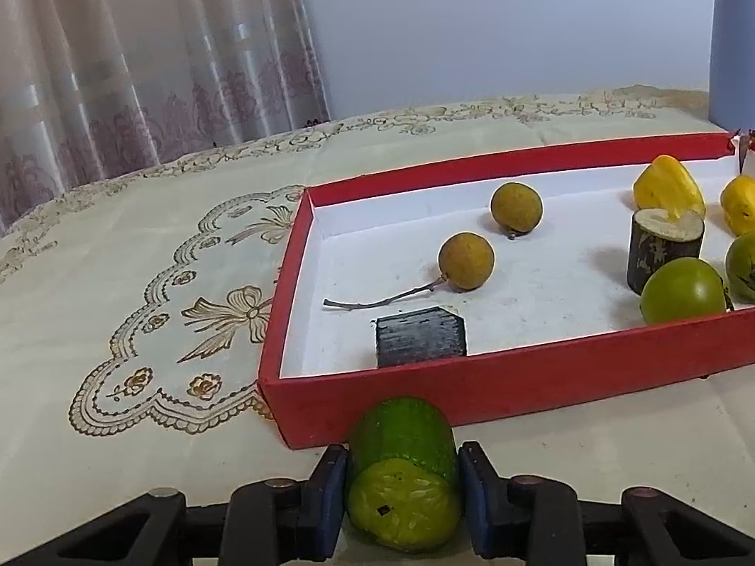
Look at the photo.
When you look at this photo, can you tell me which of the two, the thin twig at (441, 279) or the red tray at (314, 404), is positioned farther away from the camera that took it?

The thin twig.

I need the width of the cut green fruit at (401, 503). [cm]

About 2.8cm.

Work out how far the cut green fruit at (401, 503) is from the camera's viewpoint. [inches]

About 4.9in.

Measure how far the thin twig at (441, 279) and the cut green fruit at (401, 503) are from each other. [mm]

About 143mm.

